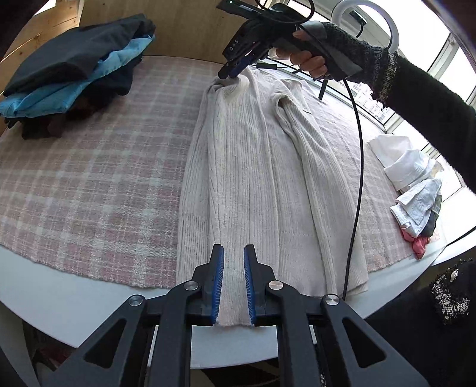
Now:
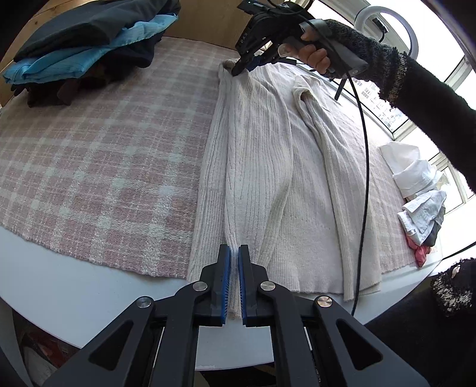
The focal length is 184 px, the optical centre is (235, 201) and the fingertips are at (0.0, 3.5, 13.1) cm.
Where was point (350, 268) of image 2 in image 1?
[332, 271]
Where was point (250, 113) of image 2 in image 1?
[229, 130]
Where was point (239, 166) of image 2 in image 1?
[220, 188]
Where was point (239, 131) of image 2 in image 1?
[219, 151]
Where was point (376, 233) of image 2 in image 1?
[360, 232]
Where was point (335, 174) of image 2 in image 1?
[313, 179]
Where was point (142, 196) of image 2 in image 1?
[128, 219]
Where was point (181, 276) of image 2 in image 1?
[165, 286]
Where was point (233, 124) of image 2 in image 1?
[213, 143]
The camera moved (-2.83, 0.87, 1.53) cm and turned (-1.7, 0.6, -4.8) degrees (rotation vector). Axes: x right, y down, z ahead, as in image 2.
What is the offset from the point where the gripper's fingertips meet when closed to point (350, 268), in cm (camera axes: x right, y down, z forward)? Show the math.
Match in image 1: (332, 271)
Lens distortion: too large to triangulate
Estimated depth ≈ 17.3 cm
Right of the camera ≈ 13.5 cm
Down from the camera ≈ 7.9 cm
Offset = (right, down, depth) - fingertips = (13.5, 7.9, 17.3) - (0.0, 3.5, 13.1) = (13.5, 4.4, 4.2) cm
Would the fingertips close on that exact spot? no
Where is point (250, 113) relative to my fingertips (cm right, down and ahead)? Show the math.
Match in image 1: (229, 130)
Lens distortion: too large to triangulate
Estimated depth ≈ 22.3 cm
Right of the camera ≈ 2.1 cm
Down from the camera ≈ -11.7 cm
Offset = (right, down, depth) - fingertips = (2.1, -11.7, 22.3) - (0.0, 3.5, 13.1) = (2.1, -15.2, 9.2) cm
Would the fingertips close on that exact spot? no
